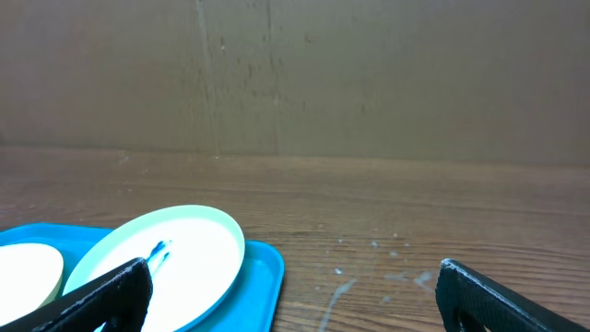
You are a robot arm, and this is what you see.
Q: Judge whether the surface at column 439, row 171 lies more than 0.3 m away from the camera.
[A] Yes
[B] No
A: A
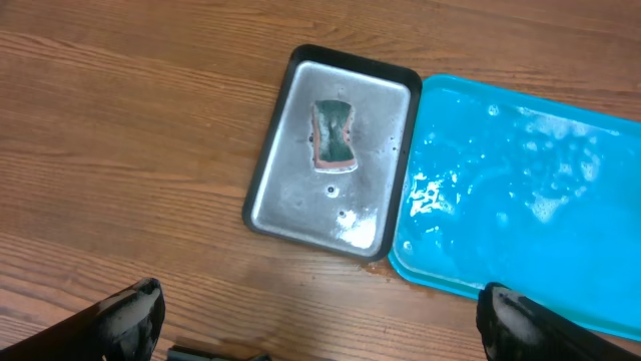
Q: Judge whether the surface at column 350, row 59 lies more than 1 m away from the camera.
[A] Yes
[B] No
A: B
